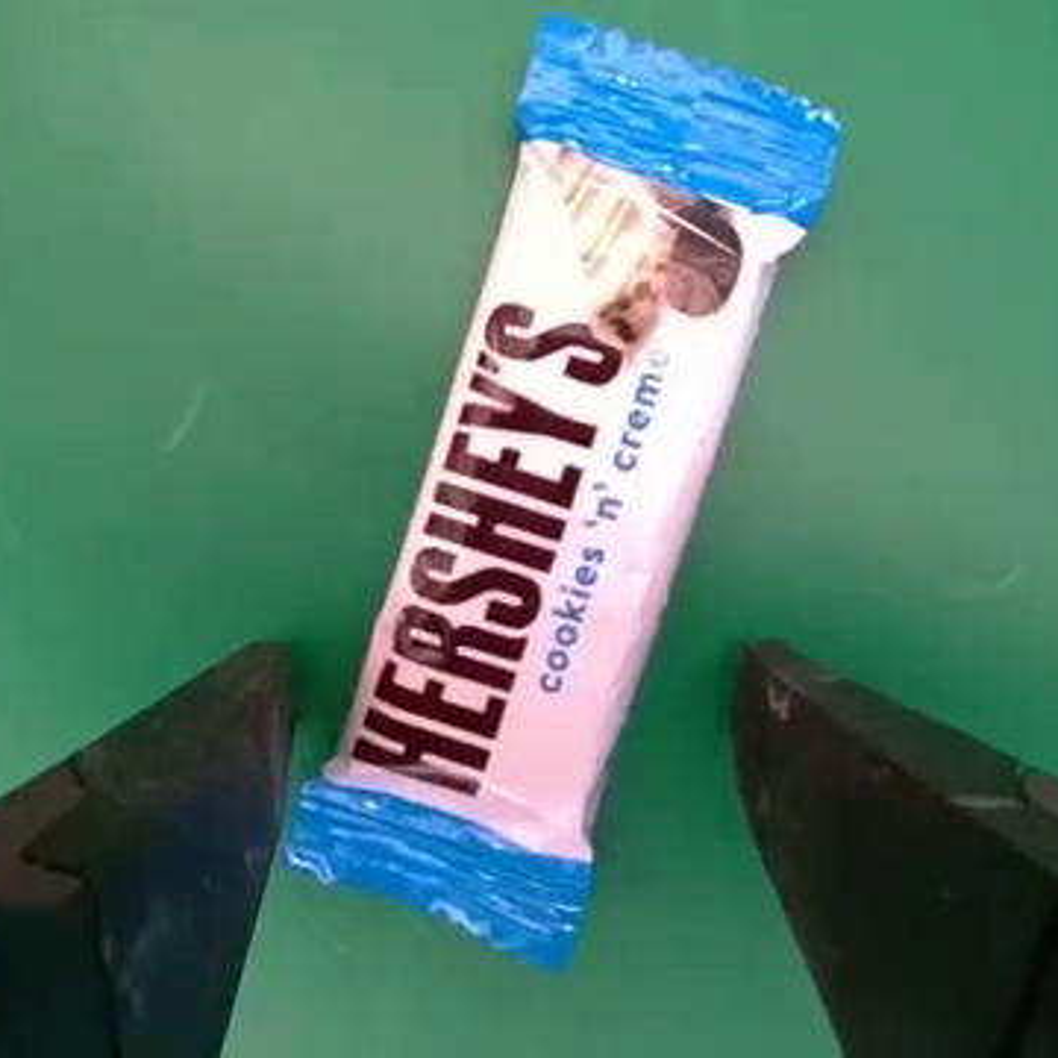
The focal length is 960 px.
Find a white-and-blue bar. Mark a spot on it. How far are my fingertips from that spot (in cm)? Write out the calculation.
Where the fingertips would meet: pixel (519, 688), depth: about 10.9 cm
White-and-blue bar: pixel (565, 468), depth: about 9.9 cm
Forward = object depth - fingertip depth = 9.9 - 10.9 = -1.0 cm
Right of the fingertips: about 0.4 cm
Down from the fingertips: about -2.4 cm
Total distance = sqrt(forward^2 + right^2 + down^2) = sqrt((-1.0)^2 + 0.4^2 + (-2.4)^2) = 2.6 cm
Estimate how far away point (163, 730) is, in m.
0.078
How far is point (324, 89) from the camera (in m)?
0.100
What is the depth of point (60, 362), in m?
0.105
